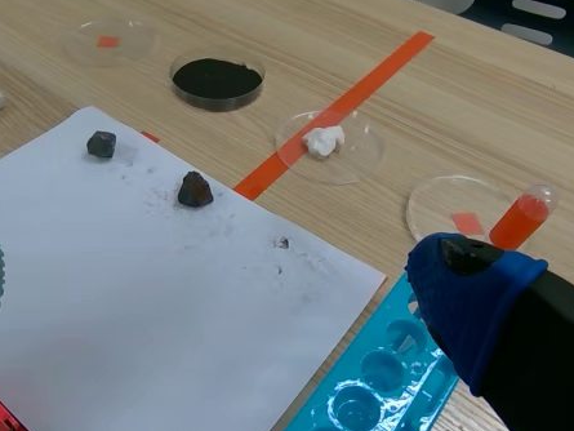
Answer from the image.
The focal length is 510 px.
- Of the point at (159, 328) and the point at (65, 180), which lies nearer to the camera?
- The point at (159, 328)
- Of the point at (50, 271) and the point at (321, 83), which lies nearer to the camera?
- The point at (50, 271)
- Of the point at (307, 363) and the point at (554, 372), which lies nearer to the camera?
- The point at (554, 372)
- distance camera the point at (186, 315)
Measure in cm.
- 31.4 centimetres
